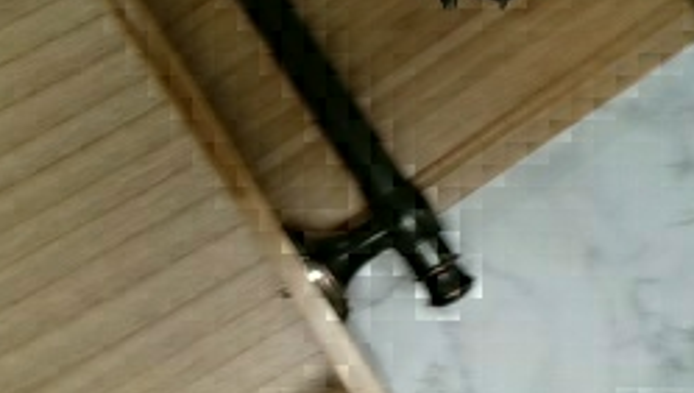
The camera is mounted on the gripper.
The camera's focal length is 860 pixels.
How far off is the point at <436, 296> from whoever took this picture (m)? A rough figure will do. About 0.39 m
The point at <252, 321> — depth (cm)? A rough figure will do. About 45 cm
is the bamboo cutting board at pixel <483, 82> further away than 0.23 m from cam Yes
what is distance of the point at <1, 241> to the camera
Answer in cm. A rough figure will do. About 46 cm
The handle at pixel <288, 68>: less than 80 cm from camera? Yes
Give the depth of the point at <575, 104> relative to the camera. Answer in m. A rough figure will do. About 0.46 m
